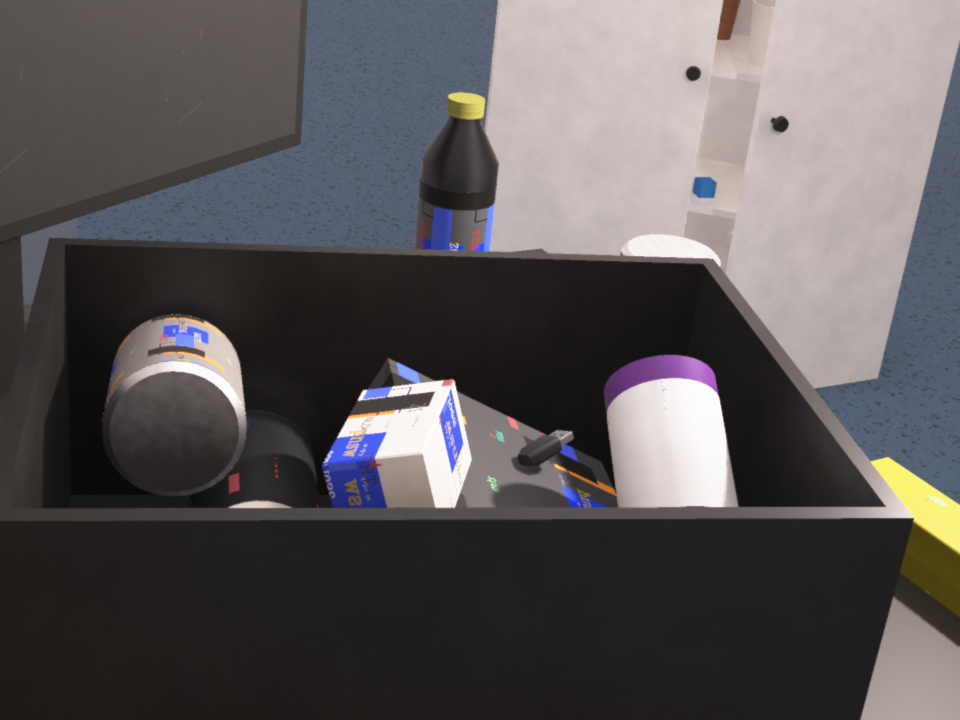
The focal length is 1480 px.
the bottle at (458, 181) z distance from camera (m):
1.187
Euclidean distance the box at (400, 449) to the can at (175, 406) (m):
0.158
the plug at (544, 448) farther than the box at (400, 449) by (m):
0.152
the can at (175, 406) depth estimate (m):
0.765
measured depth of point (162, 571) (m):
0.610
